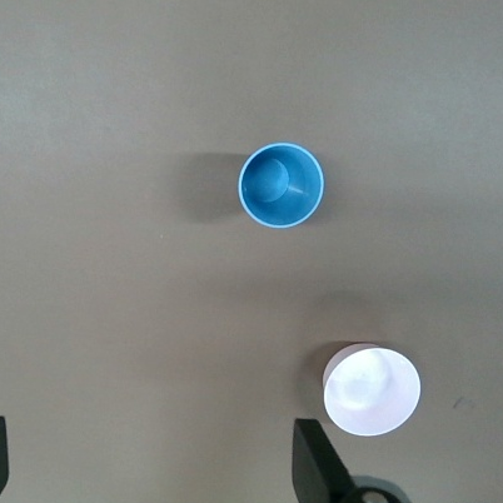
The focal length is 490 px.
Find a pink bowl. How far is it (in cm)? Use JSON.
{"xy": [372, 391], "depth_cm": 63.1}
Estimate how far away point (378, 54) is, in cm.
54.9
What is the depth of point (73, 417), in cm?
65.0
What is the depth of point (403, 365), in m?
0.603
